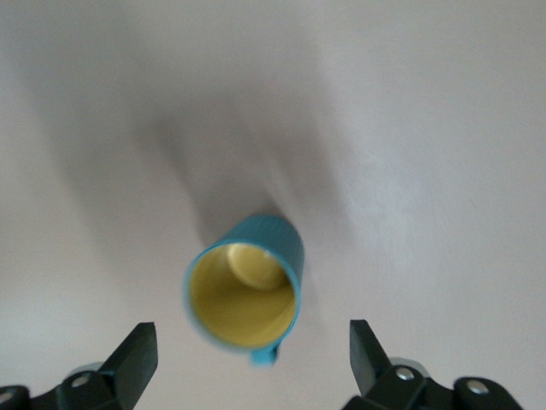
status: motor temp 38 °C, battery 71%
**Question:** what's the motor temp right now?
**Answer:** 38 °C

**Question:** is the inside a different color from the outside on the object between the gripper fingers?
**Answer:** yes, it's different

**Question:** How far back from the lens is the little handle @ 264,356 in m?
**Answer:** 0.237 m

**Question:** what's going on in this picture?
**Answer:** a blue mug with a yellow inside is on a plain pale surface, with two black gripper fingers at the bottom edge.

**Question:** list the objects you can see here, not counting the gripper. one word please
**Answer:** mug

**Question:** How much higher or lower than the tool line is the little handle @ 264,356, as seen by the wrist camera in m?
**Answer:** down by 0.056 m

